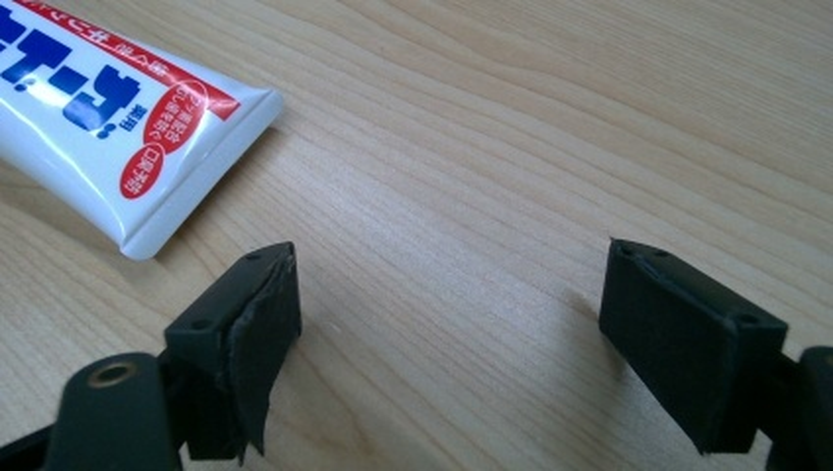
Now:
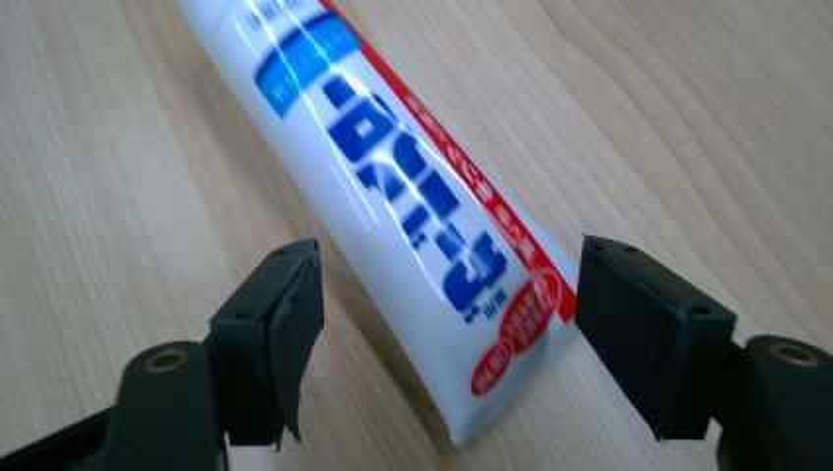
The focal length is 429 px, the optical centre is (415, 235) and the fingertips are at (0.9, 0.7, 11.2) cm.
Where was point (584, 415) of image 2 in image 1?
[294, 204]
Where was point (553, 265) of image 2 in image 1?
[194, 77]
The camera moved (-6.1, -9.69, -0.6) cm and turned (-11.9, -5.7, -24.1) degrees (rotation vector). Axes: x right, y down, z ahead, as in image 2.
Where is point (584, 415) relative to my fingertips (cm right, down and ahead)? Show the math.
Same point in image 1: (294, 204)
Lens distortion: small
Corrected for the turn = (294, 204) rotated by (11.9, 5.7, 24.1) degrees = (376, 76)
Parallax in y = 76 - 415 = -339 px
Pixels from centre = 76 - 235 = -159 px
Depth = (focal length × move down - pixels from centre × move ahead) / parallax = (429 × (-9.69) - (-159) × (-0.6)) / (-339) = (-4157.01 - 95.4) / (-339) = -4252.41 / (-339) = 12.5 cm
Right of the camera = (x - centre x) × depth / focal length = (584 - 415) × 12.5 / 429 = 4.9 cm
Down from the camera = (y - centre y) × depth / focal length = (415 - 235) × 12.5 / 429 = 5.2 cm
From the fingertips = (right, down, depth) - fingertips = (4.9, 5.2, 12.5) - (0.9, 0.7, 11.2) = (4.0, 4.5, 1.3) cm
Between the fingers? no
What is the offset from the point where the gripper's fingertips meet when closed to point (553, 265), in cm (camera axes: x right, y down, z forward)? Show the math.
Same point in image 1: (194, 77)
Lens distortion: small
Corrected for the turn = (194, 77) rotated by (11.9, 5.7, 24.1) degrees = (329, -101)
Parallax in y = -101 - 265 = -366 px
Pixels from centre = -101 - 235 = -336 px
Depth = (focal length × move down - pixels from centre × move ahead) / parallax = (429 × (-9.69) - (-336) × (-0.6)) / (-366) = (-4157.01 - 201.6) / (-366) = -4358.61 / (-366) = 11.9 cm
Right of the camera = (x - centre x) × depth / focal length = (553 - 415) × 11.9 / 429 = 3.8 cm
Down from the camera = (y - centre y) × depth / focal length = (265 - 235) × 11.9 / 429 = 0.8 cm
From the fingertips = (right, down, depth) - fingertips = (3.8, 0.8, 11.9) - (0.9, 0.7, 11.2) = (2.9, 0.1, 0.7) cm
Between the fingers? maybe
